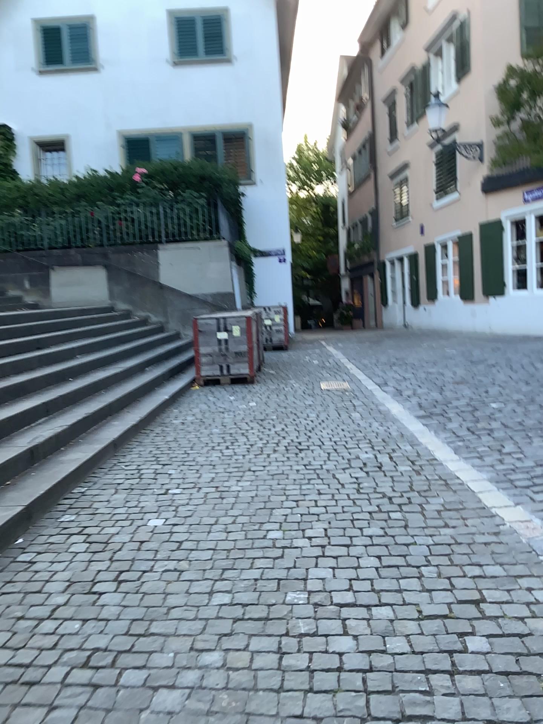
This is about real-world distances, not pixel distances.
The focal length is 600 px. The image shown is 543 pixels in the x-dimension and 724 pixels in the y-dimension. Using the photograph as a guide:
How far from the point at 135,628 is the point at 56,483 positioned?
72.5 inches

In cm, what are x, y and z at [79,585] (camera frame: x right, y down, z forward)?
(-86, 104, 268)

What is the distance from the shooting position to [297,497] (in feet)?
12.3

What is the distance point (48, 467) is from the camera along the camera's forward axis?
409cm

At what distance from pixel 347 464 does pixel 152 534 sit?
5.56 ft

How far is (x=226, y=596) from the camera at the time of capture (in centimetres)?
253

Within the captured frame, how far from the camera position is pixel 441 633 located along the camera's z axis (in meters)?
2.19

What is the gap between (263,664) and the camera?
2070 mm

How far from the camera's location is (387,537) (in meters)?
3.07

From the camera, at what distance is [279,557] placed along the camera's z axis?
2.90 meters

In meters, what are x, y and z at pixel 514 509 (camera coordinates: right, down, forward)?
(1.36, 0.86, 3.34)

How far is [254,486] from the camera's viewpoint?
3990 millimetres

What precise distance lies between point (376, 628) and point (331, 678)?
334 millimetres

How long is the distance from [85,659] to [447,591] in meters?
1.45

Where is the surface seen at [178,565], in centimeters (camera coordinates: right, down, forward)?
(-44, 100, 284)

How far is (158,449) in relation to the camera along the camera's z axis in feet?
16.1
